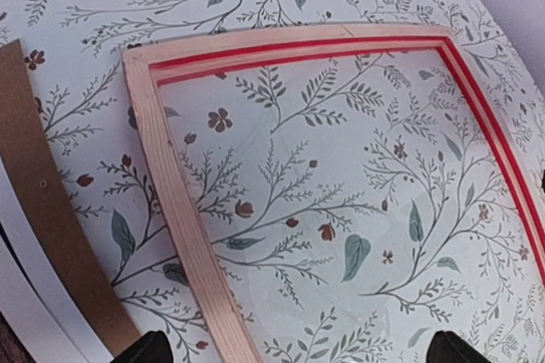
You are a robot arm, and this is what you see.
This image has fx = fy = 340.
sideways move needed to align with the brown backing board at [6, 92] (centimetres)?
18.7 centimetres left.
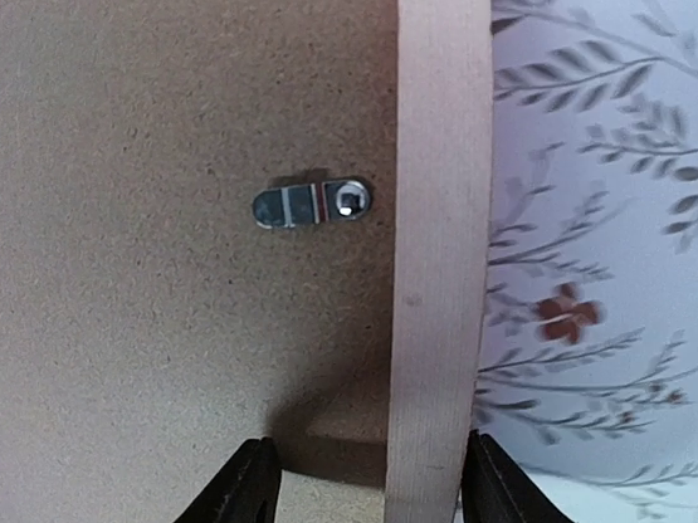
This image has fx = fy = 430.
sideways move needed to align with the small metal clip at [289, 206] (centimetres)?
1.6 centimetres left.
